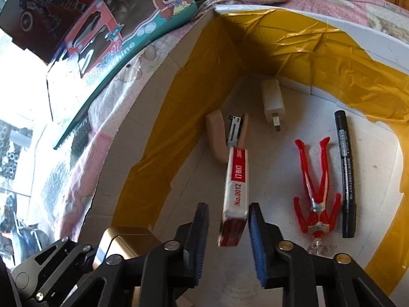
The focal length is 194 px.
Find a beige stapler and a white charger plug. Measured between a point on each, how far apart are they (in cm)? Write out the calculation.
Beige stapler: at (219, 135), depth ≈ 20.4 cm
White charger plug: at (273, 101), depth ≈ 19.8 cm
Gap in the image plane ≈ 6.9 cm
Depth gap = 20.4 − 19.8 = 0.6 cm
Distance = √(gap in the image plane² + depth gap²) = √(6.9² + 0.6²) = 6.9 cm
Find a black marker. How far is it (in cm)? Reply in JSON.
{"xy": [346, 173], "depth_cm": 16.5}
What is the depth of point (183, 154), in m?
0.215
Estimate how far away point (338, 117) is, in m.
0.183
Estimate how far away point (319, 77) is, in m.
0.173
